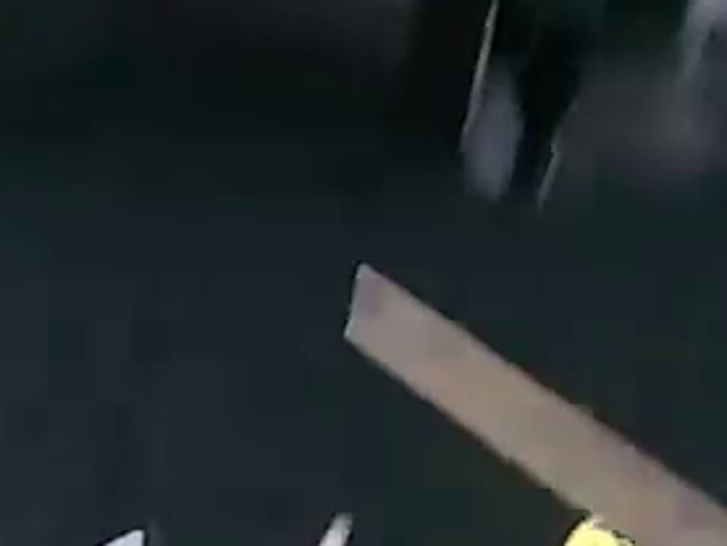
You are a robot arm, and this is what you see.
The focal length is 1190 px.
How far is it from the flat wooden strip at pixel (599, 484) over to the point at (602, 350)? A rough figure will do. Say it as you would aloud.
Five centimetres
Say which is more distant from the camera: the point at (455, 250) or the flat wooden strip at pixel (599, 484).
The point at (455, 250)
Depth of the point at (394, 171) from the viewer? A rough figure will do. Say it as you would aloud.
Forty-three centimetres
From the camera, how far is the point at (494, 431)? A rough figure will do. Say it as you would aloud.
Thirty-six centimetres
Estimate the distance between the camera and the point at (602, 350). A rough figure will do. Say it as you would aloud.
Thirty-nine centimetres
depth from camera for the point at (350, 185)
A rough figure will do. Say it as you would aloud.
Forty-three centimetres
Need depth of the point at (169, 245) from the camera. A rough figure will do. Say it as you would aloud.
Forty centimetres
